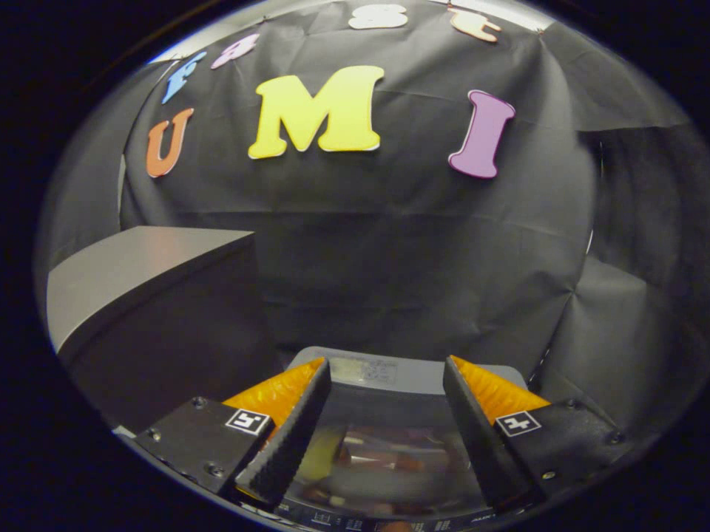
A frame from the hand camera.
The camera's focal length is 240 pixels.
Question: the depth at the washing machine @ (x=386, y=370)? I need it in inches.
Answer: About 11.6 inches from the camera.

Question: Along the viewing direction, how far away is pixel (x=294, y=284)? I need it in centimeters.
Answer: Close to 76.7 centimeters.

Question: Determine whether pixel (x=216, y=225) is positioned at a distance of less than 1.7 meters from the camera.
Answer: Yes

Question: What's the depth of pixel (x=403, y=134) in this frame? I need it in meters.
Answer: Around 0.497 meters.

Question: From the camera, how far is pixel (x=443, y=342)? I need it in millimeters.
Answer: Maybe 752 millimeters.

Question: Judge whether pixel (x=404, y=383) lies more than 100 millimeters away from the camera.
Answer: Yes

